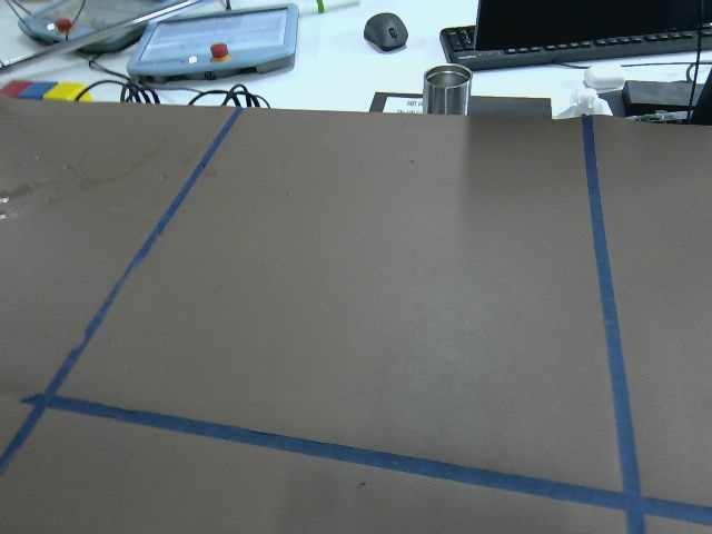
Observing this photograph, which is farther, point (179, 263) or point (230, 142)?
point (230, 142)

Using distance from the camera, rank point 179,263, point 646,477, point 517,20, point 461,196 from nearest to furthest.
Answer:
point 646,477 → point 179,263 → point 461,196 → point 517,20

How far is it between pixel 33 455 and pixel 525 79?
0.806 m

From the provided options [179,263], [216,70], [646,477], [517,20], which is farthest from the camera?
[216,70]

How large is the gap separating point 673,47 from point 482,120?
1.621 feet

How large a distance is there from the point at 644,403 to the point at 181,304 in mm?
350

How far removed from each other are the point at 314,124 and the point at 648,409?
0.433 meters

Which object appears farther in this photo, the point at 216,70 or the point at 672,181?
the point at 216,70

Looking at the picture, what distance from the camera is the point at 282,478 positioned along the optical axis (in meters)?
0.322

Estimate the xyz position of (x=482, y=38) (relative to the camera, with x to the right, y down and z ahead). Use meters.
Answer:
(0.143, -0.260, 0.589)

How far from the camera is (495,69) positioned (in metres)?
0.847

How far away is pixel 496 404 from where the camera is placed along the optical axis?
34.5 cm

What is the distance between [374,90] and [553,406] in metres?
0.623

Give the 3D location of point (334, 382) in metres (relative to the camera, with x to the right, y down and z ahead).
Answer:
(-0.016, 0.083, 0.365)

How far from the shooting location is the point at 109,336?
408mm

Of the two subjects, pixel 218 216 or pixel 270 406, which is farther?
pixel 218 216

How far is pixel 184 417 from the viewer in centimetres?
35.5

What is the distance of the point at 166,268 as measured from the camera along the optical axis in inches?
17.87

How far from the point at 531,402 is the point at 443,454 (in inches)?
2.78

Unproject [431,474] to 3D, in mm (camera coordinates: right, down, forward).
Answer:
(45, 129, 317)

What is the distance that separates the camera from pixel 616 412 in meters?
0.335

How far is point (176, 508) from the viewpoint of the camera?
0.314 m

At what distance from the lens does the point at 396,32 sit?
90.7 cm
